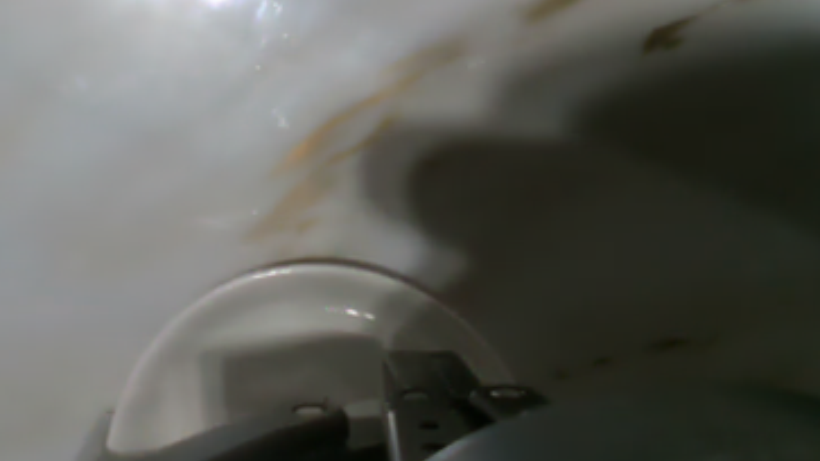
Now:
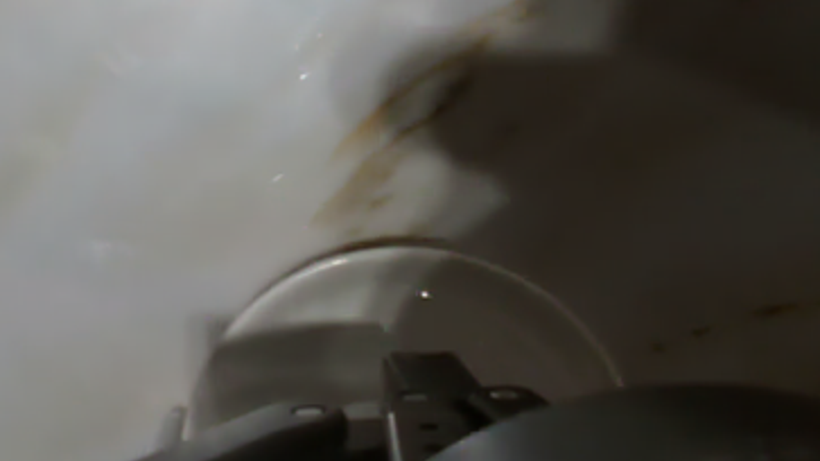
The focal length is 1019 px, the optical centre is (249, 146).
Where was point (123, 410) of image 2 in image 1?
[54, 412]
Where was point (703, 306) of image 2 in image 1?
[602, 338]
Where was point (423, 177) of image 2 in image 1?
[349, 203]
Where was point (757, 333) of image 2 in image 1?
[651, 366]
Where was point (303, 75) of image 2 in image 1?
[242, 103]
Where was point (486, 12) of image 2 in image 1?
[413, 54]
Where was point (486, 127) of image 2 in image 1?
[409, 161]
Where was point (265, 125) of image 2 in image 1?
[204, 148]
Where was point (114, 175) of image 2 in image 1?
[59, 187]
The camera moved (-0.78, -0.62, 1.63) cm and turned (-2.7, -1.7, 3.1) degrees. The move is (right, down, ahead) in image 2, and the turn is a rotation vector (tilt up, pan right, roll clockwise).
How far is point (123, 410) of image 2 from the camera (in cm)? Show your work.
Same point in image 1: (54, 412)
Lens distortion: small
With the camera's turn undone = (54, 412) rotated by (2.7, 1.7, -3.1) degrees = (100, 369)
Parallax in y = 369 - 410 = -41 px
Pixels from centre = 369 - 146 = 223 px
Depth = (focal length * move down - pixels from centre * move ahead) / parallax = (1019 * (-0.62) - 223 * 1.63) / (-41) = (-631.78 - 363.49) / (-41) = -995.27 / (-41) = 24.3 cm
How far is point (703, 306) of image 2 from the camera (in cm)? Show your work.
Same point in image 1: (602, 338)
Lens distortion: small
With the camera's turn undone = (602, 338) rotated by (2.7, 1.7, -3.1) degrees = (642, 270)
Parallax in x = 642 - 703 = -61 px
Pixels from centre = 642 - 249 = 393 px
Depth = (focal length * move right - pixels from centre * move ahead) / parallax = (1019 * (-0.78) - 393 * 1.63) / (-61) = (-794.82 - 640.59) / (-61) = -1435.41 / (-61) = 23.5 cm
